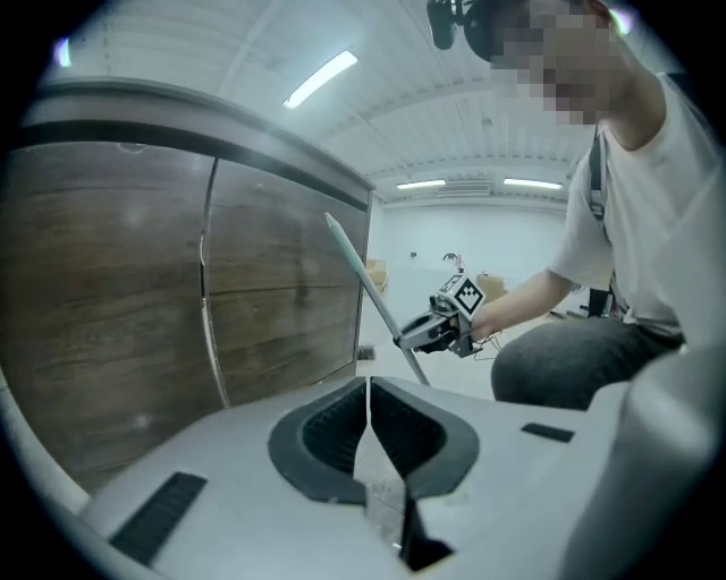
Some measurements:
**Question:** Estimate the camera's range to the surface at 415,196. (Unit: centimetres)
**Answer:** I'd say 440.4 centimetres.

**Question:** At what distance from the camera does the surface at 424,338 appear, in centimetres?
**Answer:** I'd say 30.4 centimetres.

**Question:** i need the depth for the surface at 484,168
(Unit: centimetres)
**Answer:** That's 245.6 centimetres.

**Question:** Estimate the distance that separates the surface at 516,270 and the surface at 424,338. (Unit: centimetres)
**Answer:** Estimated: 482.0 centimetres.

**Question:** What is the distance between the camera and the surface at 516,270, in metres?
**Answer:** The camera is 3.437 metres from the surface at 516,270.

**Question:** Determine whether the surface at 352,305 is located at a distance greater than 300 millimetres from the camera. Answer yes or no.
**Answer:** yes

